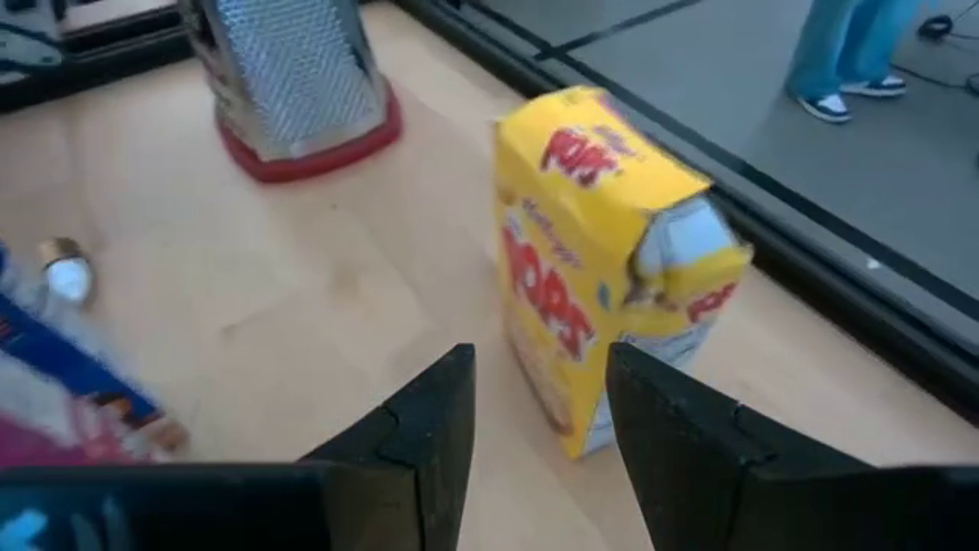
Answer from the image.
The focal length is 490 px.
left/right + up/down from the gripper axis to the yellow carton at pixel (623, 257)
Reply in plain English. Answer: Move the gripper 0.8 inches right and 0.8 inches up.
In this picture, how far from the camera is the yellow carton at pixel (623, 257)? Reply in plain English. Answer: Around 4.5 inches.
